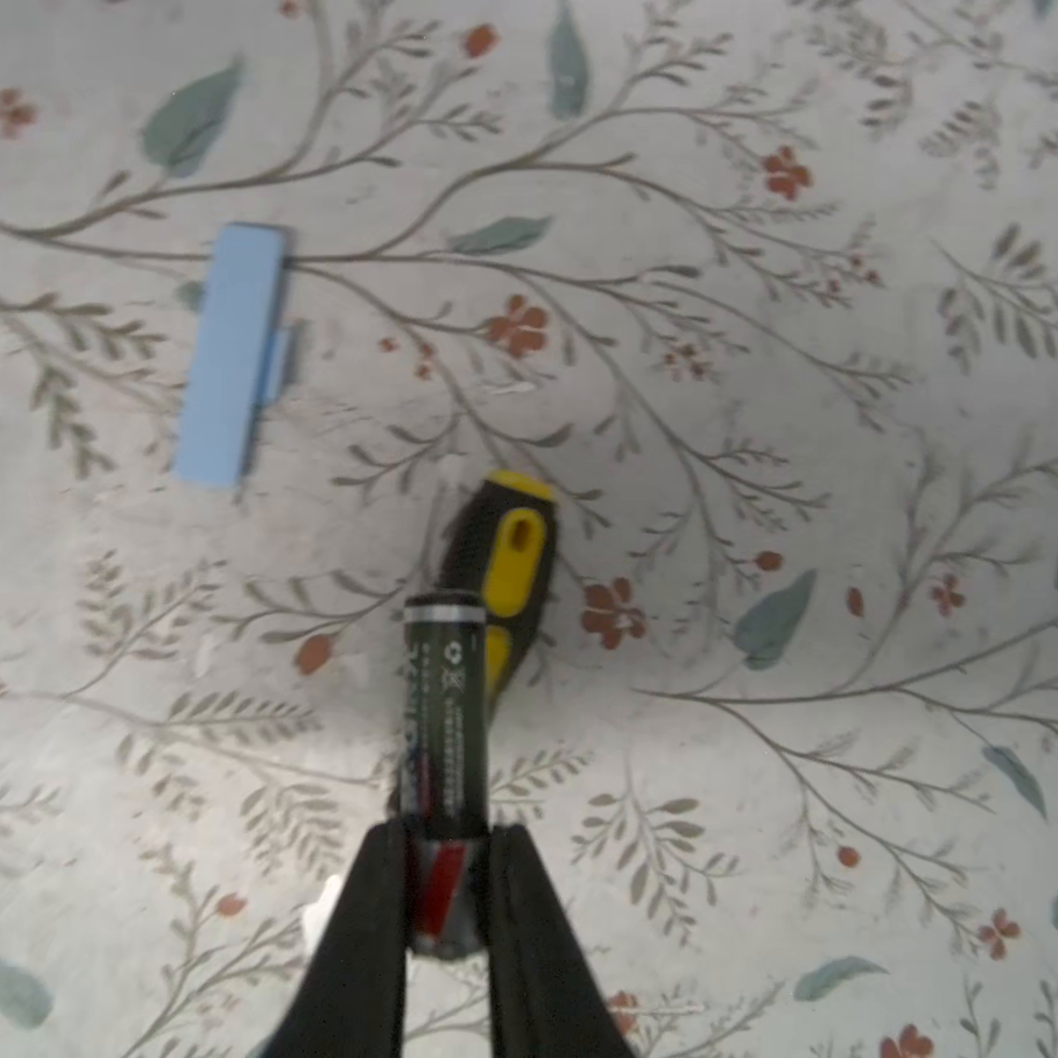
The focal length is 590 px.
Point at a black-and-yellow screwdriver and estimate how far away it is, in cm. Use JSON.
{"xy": [509, 559], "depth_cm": 13.3}
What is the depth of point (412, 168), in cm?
15.3
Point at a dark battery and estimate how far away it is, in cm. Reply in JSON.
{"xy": [443, 707], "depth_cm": 9.5}
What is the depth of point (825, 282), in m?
0.176
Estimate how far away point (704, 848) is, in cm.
17.3
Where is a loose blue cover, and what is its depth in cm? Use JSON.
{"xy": [234, 354], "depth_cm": 14.1}
